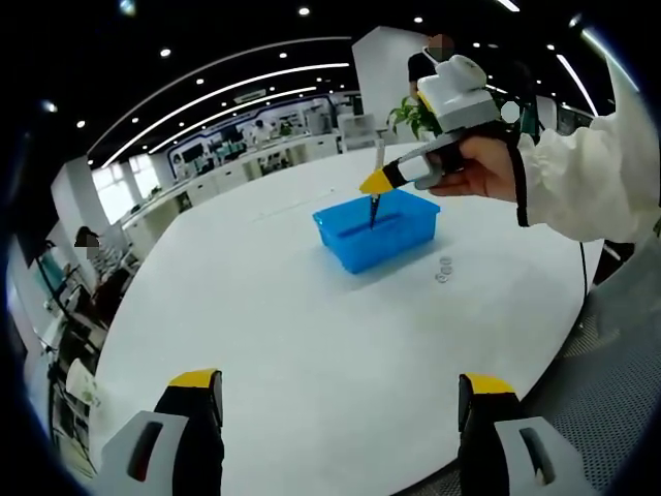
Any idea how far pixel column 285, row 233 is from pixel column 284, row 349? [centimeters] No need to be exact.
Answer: roughly 26 cm
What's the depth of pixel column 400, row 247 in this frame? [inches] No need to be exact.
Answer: I'd estimate 12 in.
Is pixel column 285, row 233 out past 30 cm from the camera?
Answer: yes
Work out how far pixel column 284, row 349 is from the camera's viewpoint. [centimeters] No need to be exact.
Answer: I'd say 22 cm.
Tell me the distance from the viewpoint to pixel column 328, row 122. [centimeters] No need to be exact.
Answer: It's roughly 280 cm from the lens.
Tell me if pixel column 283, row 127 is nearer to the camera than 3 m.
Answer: no
